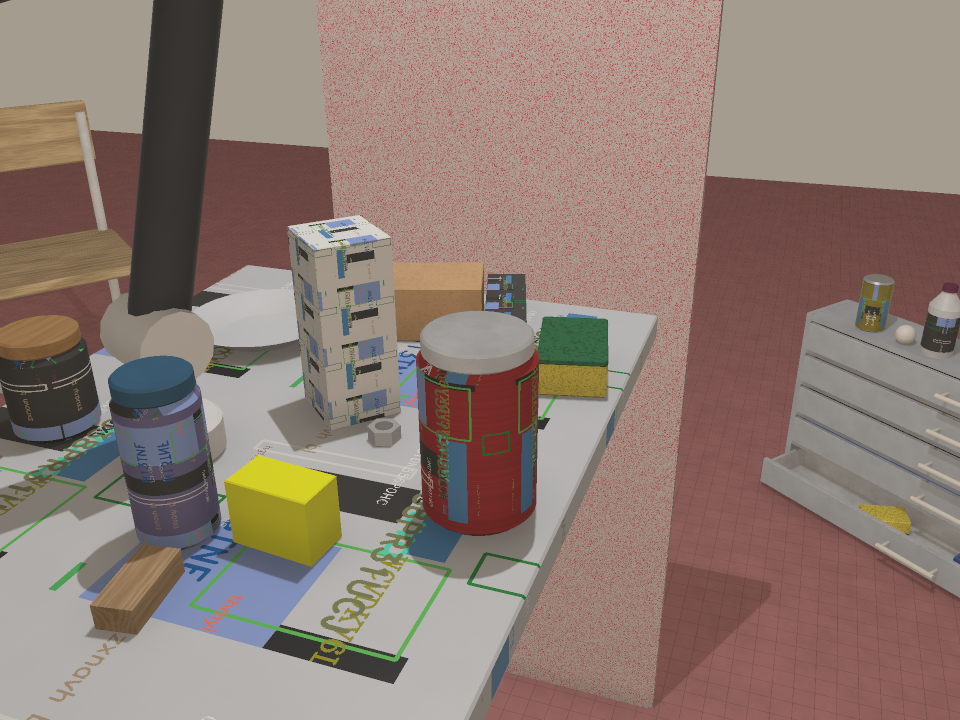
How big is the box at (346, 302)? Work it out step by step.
Real span ≈ 18.5 cm
Edges: (337, 218), (359, 422)
Apparent span = √((359 − 337)² + (422 − 218)²) = 205 px
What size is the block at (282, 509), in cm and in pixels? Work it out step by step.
Real span ≈ 8.6 cm
Edges: (226, 495), (340, 525)
Apparent span = √((340 − 226)² + (525 − 495)²) = 118 px
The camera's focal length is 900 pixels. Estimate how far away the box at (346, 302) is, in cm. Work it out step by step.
Distance from the camera = focal length × real span / apparent span = 900 × 18.5 / 205 = 81.2 cm
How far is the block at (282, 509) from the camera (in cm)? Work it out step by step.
Distance from the camera = focal length × real span / apparent span = 900 × 8.6 / 118 = 65.6 cm
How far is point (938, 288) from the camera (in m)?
3.543
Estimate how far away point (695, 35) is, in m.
1.161
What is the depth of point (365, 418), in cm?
83.1
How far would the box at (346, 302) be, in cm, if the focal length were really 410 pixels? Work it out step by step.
Distance from the camera = focal length × real span / apparent span = 410 × 18.5 / 205 = 37.0 cm
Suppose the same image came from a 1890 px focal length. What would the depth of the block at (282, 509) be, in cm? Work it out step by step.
Distance from the camera = focal length × real span / apparent span = 1890 × 8.6 / 118 = 137.7 cm
